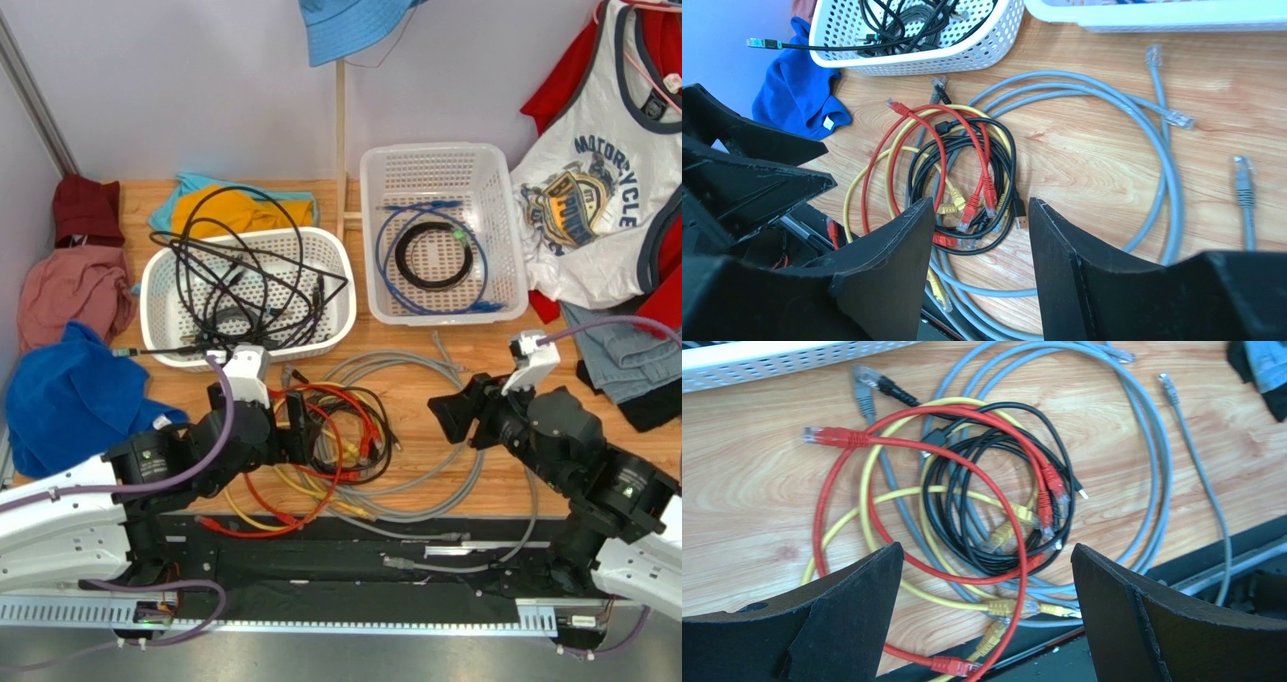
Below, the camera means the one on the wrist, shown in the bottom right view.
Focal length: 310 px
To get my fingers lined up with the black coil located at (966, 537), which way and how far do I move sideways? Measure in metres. left: 0.019 metres
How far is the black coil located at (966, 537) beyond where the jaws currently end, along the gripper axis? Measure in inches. 2.9 inches
